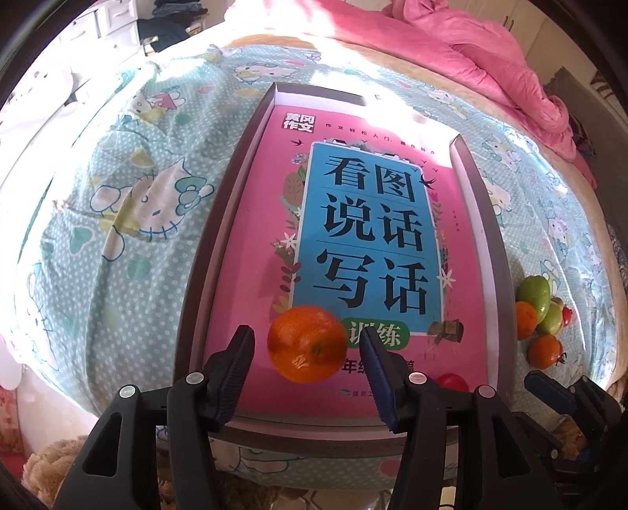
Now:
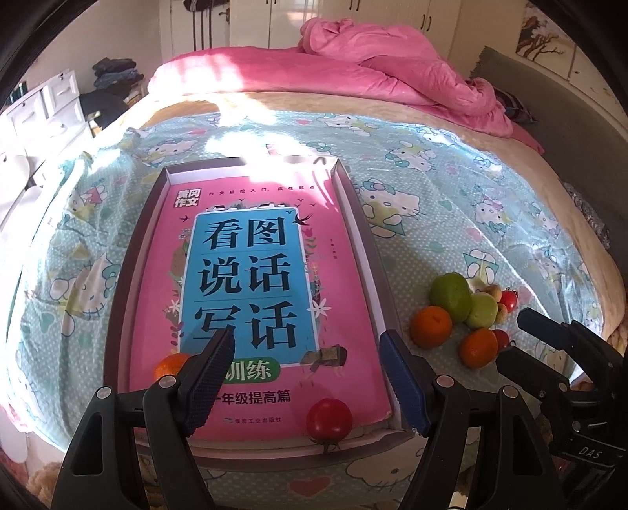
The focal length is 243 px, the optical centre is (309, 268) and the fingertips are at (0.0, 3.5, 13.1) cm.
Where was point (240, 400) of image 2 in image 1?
[363, 368]
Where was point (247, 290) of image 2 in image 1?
[381, 241]
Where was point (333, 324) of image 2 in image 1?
[455, 297]
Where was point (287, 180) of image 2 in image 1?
[408, 137]
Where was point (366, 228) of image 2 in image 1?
[489, 209]
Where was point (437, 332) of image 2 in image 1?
[526, 327]
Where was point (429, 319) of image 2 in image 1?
[524, 313]
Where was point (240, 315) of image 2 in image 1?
[373, 268]
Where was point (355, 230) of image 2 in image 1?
[475, 208]
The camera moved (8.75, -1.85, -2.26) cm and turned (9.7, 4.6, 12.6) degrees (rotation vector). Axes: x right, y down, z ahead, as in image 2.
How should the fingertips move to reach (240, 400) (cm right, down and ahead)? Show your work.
Match in image 1: (363, 368)
Lens distortion: too large to triangulate
Estimated depth ≈ 15.1 cm
Right of the camera ≈ -5.0 cm
Down from the camera ≈ 9.4 cm
From the fingertips = (right, down, depth) - fingertips = (-5.0, 9.4, 15.1) - (0.0, 3.5, 13.1) = (-5.0, 5.9, 2.0) cm
Between the fingers? no
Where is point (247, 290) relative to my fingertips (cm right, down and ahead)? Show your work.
Match in image 1: (381, 241)
Lens distortion: small
Without the rotation = (381, 241) rotated by (-9.7, -4.6, -12.6) degrees = (357, 270)
Parallax in x = 357 - 247 = 110 px
Pixels from centre = 357 - 309 = 48 px
Depth = (focal length * move right - pixels from centre * move ahead) / parallax = (243 * 8.75 - 48 * (-2.26)) / 110 = (2126.25 - (-108.48)) / 110 = 2234.73 / 110 = 20.3 cm
Right of the camera = (x - centre x) * depth / focal length = (247 - 309) * 20.3 / 243 = -5.2 cm
Down from the camera = (y - centre y) * depth / focal length = (290 - 268) * 20.3 / 243 = 1.8 cm
From the fingertips = (right, down, depth) - fingertips = (-5.2, 1.8, 20.3) - (0.0, 3.5, 13.1) = (-5.2, -1.7, 7.2) cm
Between the fingers? no
